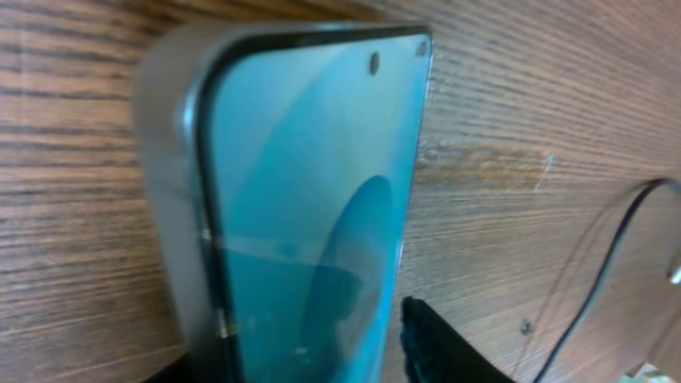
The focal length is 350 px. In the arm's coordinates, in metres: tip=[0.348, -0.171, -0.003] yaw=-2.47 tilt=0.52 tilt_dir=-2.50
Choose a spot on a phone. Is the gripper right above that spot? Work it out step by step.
Phone: at (280, 104)
Where the gripper would land: (337, 314)
Gap right in the picture ~ -0.013 m
Gap up in the picture ~ 0.060 m
Picture right, in the arm's axes = (cos(yaw), sin(yaw)) = (cos(-2.47), sin(-2.47)) = (-0.783, -0.622)
Picture up, in the arm's axes = (-sin(yaw), cos(yaw)) = (0.622, -0.783)
Move = gap right * picture right + gap up * picture up = -0.013 * (-0.783, -0.622) + 0.060 * (0.622, -0.783) = (0.047, -0.039) m
Target = tip + move = (0.348, -0.171) + (0.047, -0.039) = (0.395, -0.210) m
Length of the move = sqrt(0.047**2 + (-0.039)**2) = 0.061 m
Lined up (within 0.02 m)? 0.061 >= 0.02, so no
